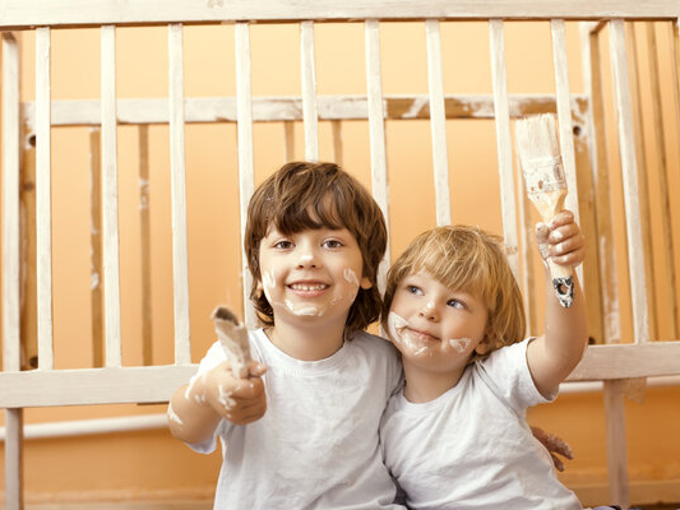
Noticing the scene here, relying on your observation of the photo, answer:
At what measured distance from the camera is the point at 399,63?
1.92 metres

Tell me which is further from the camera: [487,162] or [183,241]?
[487,162]

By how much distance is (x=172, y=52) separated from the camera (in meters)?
1.10

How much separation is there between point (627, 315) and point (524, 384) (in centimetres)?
108

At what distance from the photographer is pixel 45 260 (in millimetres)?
1048

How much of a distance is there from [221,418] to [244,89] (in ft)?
1.68

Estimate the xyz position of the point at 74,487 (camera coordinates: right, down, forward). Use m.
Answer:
(-0.65, 0.57, 1.74)

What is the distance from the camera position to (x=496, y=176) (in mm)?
1878

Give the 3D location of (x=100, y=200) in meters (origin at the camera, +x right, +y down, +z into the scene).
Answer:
(-0.55, -0.12, 1.64)

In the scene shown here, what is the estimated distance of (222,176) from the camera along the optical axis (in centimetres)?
185

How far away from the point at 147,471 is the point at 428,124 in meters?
1.15

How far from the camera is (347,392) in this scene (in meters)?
0.93

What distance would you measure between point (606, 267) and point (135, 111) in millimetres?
1087

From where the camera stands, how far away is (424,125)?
191cm

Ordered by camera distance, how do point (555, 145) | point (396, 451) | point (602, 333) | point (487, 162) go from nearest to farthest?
point (555, 145)
point (396, 451)
point (602, 333)
point (487, 162)

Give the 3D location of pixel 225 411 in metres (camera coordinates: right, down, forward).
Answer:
(-0.12, 0.16, 0.72)

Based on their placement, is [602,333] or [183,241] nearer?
[183,241]

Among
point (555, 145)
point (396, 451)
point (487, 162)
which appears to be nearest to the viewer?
point (555, 145)

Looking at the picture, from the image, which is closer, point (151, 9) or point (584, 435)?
point (151, 9)

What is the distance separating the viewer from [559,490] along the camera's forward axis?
2.99 ft

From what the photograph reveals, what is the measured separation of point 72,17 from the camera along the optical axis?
1.08 metres

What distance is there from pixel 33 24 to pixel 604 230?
3.85 feet

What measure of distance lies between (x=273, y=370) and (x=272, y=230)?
0.18 meters
